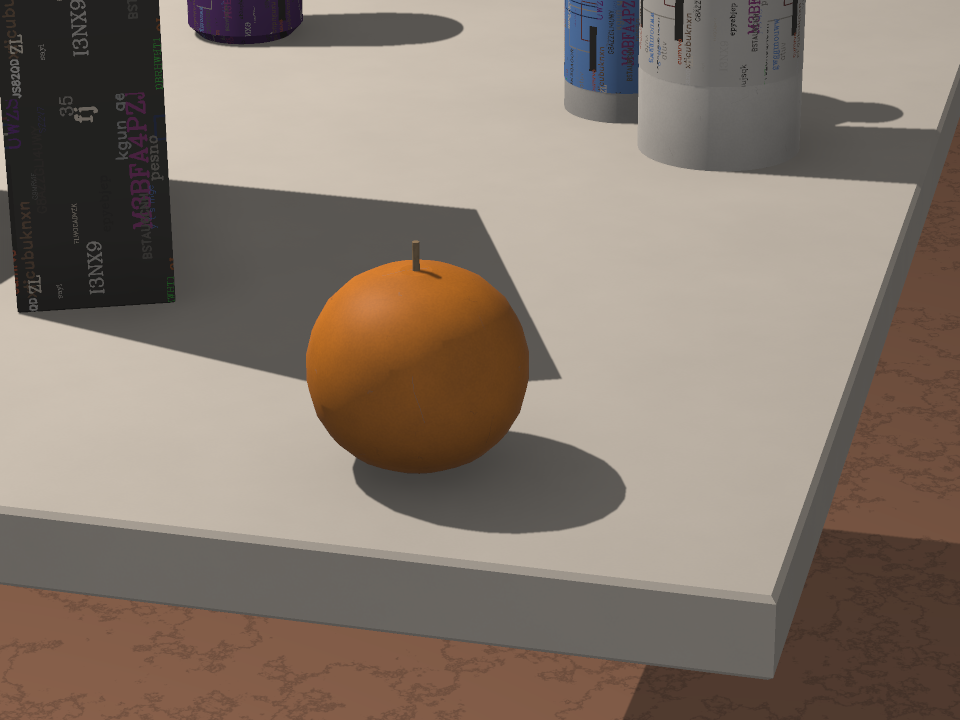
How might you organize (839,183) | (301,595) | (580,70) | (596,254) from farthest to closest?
(580,70) → (839,183) → (596,254) → (301,595)

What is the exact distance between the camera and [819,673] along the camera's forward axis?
243.9 cm

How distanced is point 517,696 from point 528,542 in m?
1.575

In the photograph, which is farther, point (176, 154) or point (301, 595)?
point (176, 154)

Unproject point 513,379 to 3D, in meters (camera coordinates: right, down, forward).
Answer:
(0.011, 0.007, 0.875)

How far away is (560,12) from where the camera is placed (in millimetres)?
1454

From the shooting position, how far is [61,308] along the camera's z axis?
104.0 cm

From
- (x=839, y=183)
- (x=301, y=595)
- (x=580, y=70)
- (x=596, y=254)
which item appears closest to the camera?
(x=301, y=595)

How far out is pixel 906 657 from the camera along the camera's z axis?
8.091ft

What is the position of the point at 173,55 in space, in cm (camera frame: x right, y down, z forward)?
(-16.2, -16.1, 137.9)

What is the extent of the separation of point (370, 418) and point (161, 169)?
20.7 cm

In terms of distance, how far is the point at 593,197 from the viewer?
45.81 inches

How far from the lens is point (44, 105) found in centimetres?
100.8

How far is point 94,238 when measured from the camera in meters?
1.032

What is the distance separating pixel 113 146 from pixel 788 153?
34.3 centimetres

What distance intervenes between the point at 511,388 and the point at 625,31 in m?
0.410

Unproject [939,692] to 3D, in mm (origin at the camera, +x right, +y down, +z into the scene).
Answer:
(423, 306, 2405)

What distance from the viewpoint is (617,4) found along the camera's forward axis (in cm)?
124.1

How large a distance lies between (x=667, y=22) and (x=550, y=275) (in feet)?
0.552

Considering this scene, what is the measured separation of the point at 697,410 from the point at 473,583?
145 millimetres

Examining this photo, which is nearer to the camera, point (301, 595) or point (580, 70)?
point (301, 595)

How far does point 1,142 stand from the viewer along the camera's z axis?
1.243 meters
